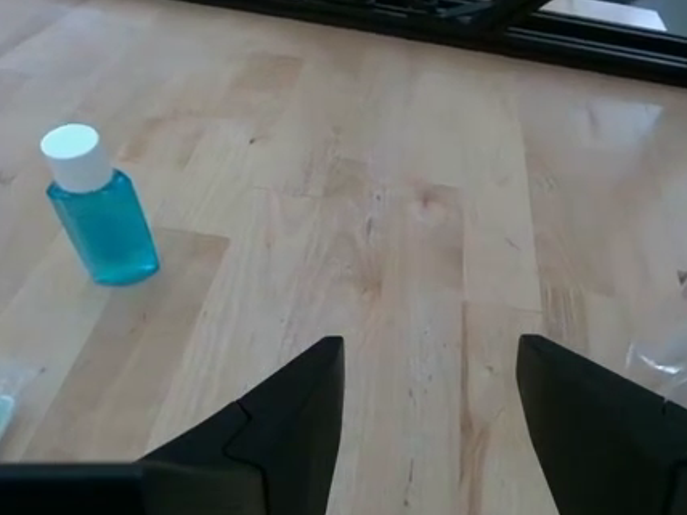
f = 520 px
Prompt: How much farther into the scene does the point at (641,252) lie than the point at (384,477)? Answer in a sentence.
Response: The point at (641,252) sits 10.5cm further back.

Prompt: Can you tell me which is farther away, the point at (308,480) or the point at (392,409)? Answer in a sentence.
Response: The point at (392,409) is farther.

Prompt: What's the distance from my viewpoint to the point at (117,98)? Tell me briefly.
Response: 40.4cm from the camera.

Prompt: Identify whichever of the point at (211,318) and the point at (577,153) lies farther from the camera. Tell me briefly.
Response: Farther: the point at (577,153)

